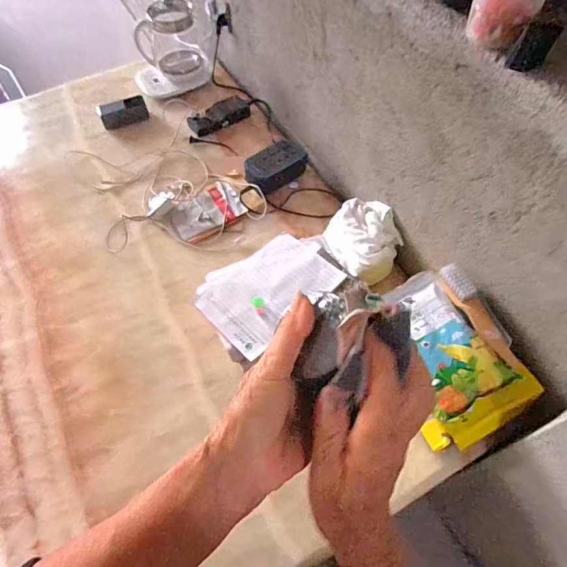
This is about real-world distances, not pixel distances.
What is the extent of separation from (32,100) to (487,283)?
54.79 inches

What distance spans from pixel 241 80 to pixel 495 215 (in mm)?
987

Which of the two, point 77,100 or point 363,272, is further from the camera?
point 77,100

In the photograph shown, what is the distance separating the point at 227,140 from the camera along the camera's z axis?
116.2cm

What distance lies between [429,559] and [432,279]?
27.70 inches

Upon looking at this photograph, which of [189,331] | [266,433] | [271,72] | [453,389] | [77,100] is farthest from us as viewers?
[77,100]

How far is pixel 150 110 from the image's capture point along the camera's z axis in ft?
4.036

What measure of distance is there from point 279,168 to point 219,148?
0.208 m

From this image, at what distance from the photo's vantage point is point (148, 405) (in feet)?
2.660

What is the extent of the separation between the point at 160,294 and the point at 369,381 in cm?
73.8

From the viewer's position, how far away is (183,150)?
115.5 centimetres

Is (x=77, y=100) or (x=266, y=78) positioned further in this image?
(x=77, y=100)

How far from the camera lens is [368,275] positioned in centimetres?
88.5

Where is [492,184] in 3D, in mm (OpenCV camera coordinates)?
(305, -145, 631)

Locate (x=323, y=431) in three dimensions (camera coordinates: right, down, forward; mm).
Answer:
(25, 91, 265)

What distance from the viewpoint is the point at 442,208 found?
760 mm

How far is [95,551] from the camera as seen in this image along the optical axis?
0.250 m

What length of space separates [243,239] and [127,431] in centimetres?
46.3

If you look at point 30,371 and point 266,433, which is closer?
point 266,433

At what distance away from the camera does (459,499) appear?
100.3 centimetres

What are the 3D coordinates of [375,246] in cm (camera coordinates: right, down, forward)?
(19.2, -7.7, 89.9)

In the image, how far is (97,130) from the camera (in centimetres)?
123.7

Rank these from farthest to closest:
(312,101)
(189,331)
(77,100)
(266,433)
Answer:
1. (77,100)
2. (312,101)
3. (189,331)
4. (266,433)
